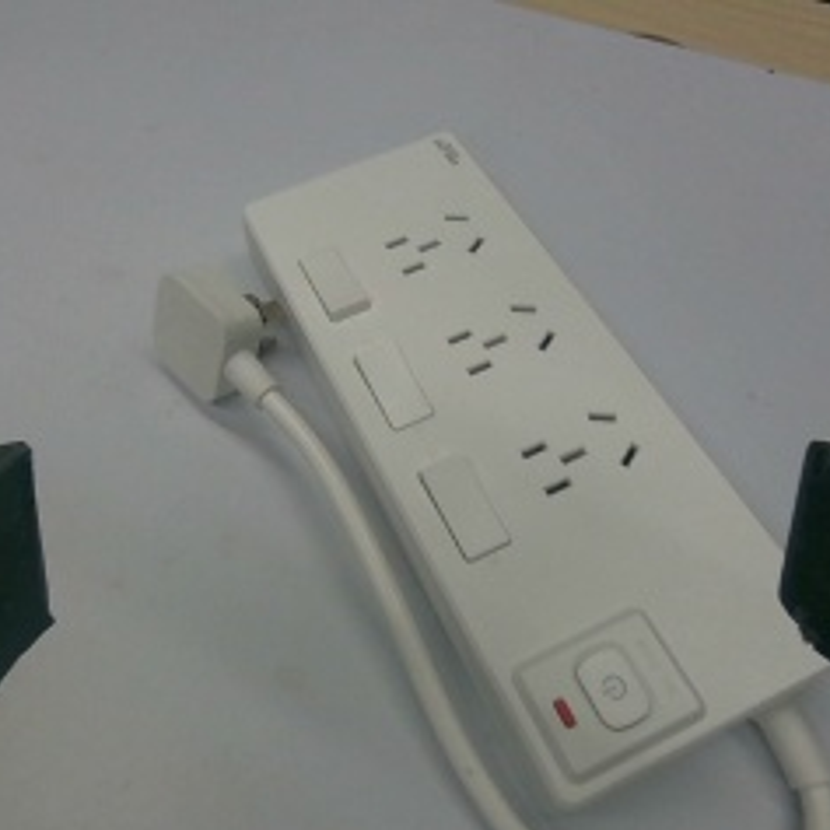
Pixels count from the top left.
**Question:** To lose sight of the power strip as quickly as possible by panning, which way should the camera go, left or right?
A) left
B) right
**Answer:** A) left

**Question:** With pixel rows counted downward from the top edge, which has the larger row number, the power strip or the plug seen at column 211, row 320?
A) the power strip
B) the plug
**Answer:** A) the power strip

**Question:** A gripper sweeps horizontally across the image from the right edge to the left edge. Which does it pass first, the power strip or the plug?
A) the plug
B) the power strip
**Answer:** B) the power strip

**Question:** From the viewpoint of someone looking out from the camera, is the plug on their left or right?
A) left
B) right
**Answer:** A) left

